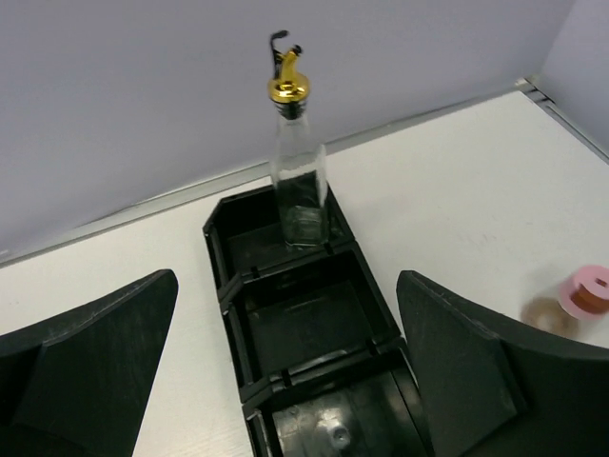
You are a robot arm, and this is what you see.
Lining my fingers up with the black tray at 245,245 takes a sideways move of 7.2cm to the left.
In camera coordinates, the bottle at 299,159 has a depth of 35.9cm.
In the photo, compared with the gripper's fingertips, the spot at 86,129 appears higher.
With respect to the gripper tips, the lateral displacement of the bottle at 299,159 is 0.3cm to the right.
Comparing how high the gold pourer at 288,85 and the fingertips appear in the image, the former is higher.
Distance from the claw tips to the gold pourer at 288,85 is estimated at 20.4cm.
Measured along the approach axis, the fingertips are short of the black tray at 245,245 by 23.5cm.
